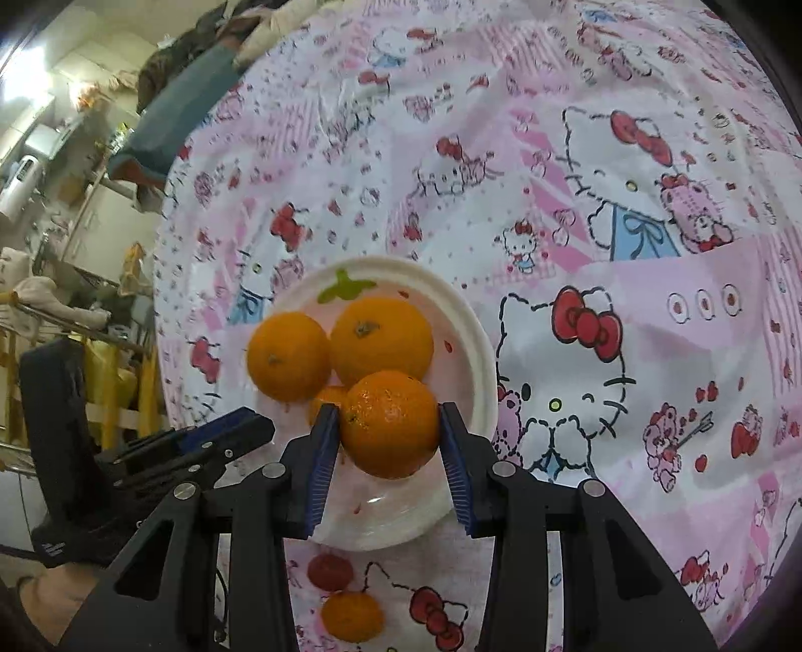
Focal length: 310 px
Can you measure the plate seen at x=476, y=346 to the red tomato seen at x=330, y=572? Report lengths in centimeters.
18.3
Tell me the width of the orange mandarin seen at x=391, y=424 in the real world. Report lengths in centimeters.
3.6
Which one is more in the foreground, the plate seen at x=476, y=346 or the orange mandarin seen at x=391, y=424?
orange mandarin
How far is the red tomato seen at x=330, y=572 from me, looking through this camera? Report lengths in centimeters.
16.6
